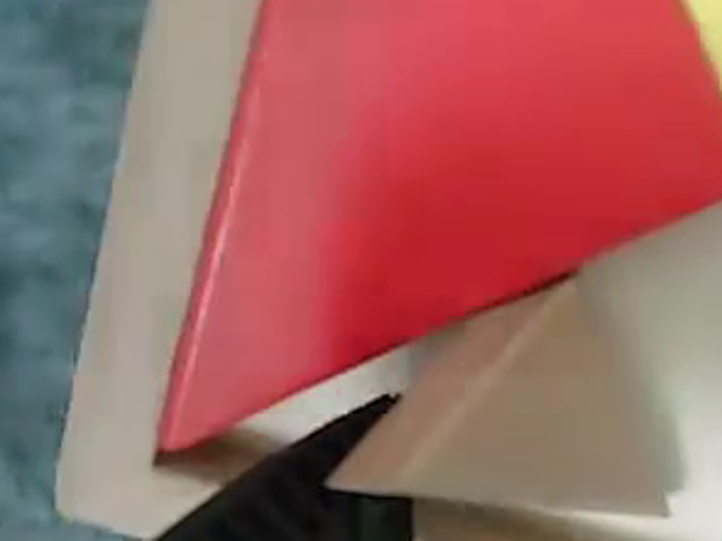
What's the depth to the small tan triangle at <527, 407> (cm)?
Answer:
10.3 cm
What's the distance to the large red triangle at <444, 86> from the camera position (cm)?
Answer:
10.3 cm
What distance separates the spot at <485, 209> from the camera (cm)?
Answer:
10.7 cm
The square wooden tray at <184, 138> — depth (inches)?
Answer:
4.3 in
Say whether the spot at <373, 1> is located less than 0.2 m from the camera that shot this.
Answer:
Yep
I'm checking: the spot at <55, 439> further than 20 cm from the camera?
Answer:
Nope
